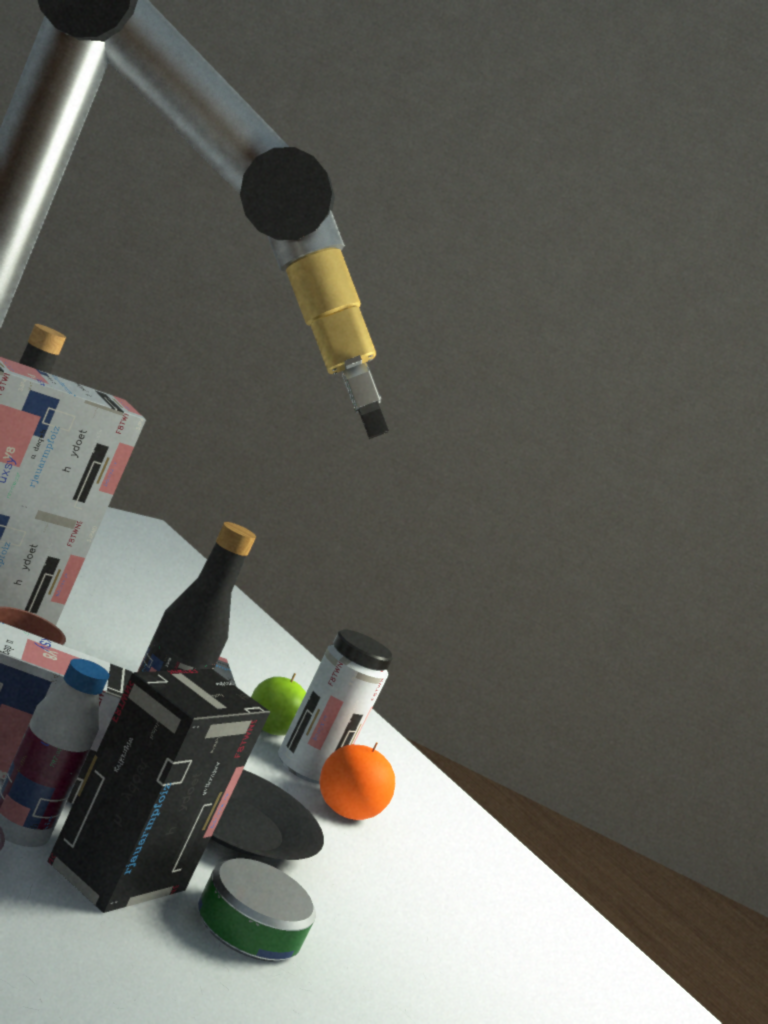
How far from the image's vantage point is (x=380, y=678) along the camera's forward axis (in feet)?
4.221

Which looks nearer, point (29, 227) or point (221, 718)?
point (221, 718)

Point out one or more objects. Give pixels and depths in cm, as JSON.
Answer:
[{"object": "can", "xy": [256, 910], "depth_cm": 94.6}, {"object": "jar", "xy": [335, 703], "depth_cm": 128.0}]

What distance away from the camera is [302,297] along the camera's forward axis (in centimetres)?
137.0

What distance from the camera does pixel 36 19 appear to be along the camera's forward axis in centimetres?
346.1

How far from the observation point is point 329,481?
3531 mm

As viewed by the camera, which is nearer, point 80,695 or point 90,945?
point 90,945

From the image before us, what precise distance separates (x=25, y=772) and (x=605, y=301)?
2679mm

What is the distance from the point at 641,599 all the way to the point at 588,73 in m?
1.362

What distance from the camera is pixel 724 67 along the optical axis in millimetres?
3275

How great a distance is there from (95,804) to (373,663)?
40.2cm

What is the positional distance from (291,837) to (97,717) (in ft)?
0.859

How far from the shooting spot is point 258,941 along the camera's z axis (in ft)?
3.098

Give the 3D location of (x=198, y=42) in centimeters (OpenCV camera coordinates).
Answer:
(-48.4, -122.6, 342.0)

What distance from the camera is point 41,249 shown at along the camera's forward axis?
11.617 feet

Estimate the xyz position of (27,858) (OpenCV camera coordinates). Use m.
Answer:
(-0.256, 0.249, 0.942)

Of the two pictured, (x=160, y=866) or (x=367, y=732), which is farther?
(x=367, y=732)

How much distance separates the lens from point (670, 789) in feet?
11.588
